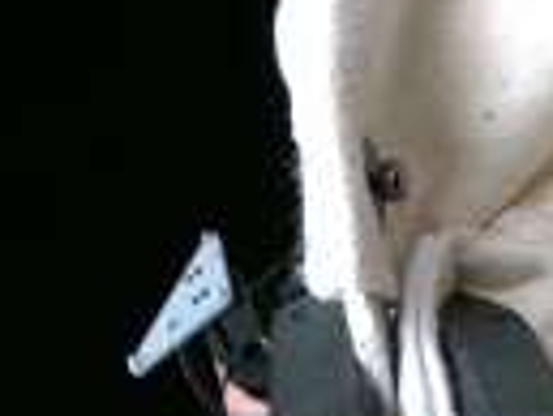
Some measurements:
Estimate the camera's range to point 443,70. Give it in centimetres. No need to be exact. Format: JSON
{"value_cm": 11}
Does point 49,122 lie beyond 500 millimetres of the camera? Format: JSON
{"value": true}
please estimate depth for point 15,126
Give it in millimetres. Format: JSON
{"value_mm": 1182}
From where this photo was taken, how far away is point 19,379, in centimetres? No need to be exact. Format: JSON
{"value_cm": 125}
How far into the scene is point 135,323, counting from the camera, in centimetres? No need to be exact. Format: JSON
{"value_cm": 130}
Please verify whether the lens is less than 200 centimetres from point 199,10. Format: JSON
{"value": true}
